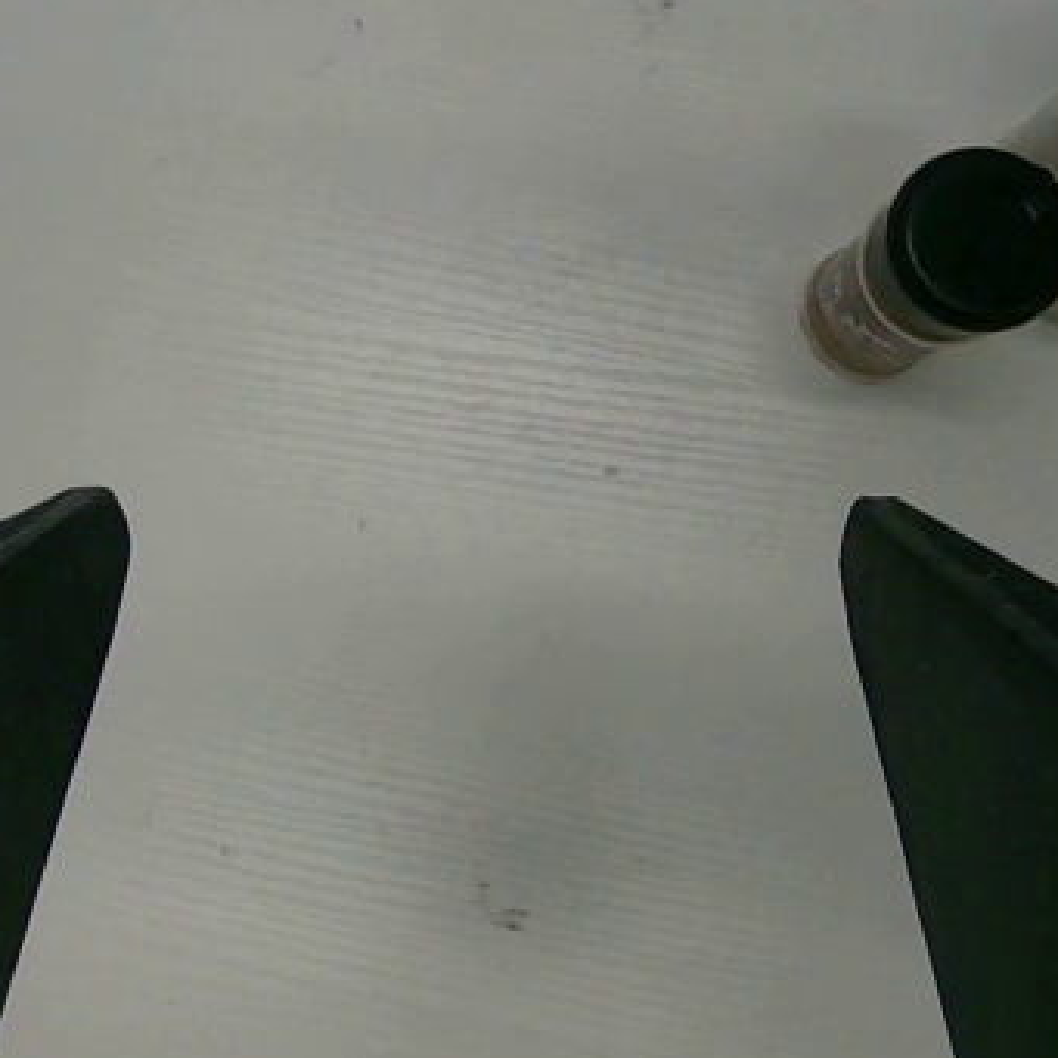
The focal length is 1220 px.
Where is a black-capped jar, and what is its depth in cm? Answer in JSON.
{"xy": [969, 249], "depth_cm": 25.7}
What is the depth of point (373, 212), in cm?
36.8
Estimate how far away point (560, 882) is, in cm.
34.3
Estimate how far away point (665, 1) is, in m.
0.374
